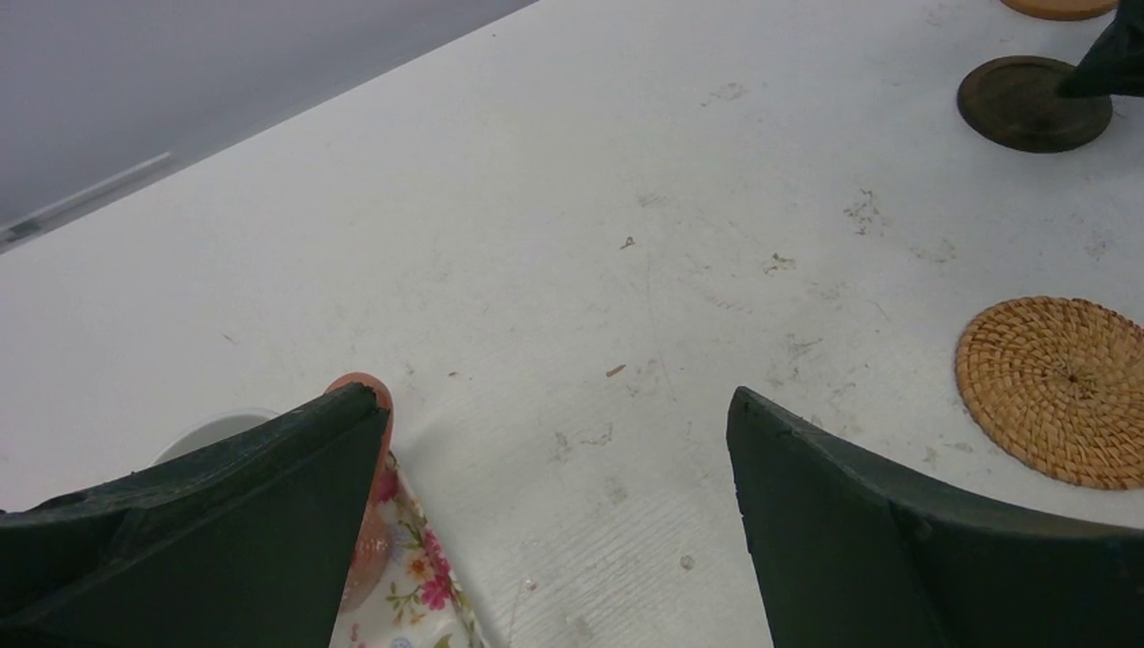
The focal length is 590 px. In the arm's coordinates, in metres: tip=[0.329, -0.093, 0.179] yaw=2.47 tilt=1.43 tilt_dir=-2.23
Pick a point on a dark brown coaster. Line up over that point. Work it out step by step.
Dark brown coaster: pixel (1038, 122)
Spot straight below the gripper: (600, 538)
Offset right in the picture ≈ 0.298 m
Offset up in the picture ≈ 0.256 m
Picture right, in the arm's axes = (cos(yaw), sin(yaw)) = (cos(2.47), sin(2.47)) = (-0.783, 0.622)
Picture up, in the arm's axes = (-sin(yaw), cos(yaw)) = (-0.622, -0.783)
Move = offset right · picture right + offset up · picture up = 0.298 · (-0.783, 0.622) + 0.256 · (-0.622, -0.783) = (-0.393, -0.015) m
Goal = tip + move = (0.329, -0.093) + (-0.393, -0.015) = (-0.064, -0.108) m
Length of the move = √((-0.393)² + (-0.015)²) = 0.393 m
Lined up before moving (within 0.02 m)? 0.393 ≥ 0.02, so no
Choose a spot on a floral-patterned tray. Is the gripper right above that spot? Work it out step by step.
Floral-patterned tray: pixel (414, 613)
Spot straight below the gripper: (600, 538)
Offset right in the picture ≈ -0.092 m
Offset up in the picture ≈ -0.034 m
Picture right, in the arm's axes = (cos(yaw), sin(yaw)) = (cos(2.47), sin(2.47)) = (-0.783, 0.622)
Picture up, in the arm's axes = (-sin(yaw), cos(yaw)) = (-0.622, -0.783)
Move = offset right · picture right + offset up · picture up = -0.092 · (-0.783, 0.622) + (-0.034) · (-0.622, -0.783) = (0.093, -0.031) m
Goal = tip + move = (0.329, -0.093) + (0.093, -0.031) = (0.422, -0.124) m
Length of the move = √(0.093² + (-0.031)²) = 0.098 m
Lined up (within 0.02 m)? 0.098 ≥ 0.02, so no
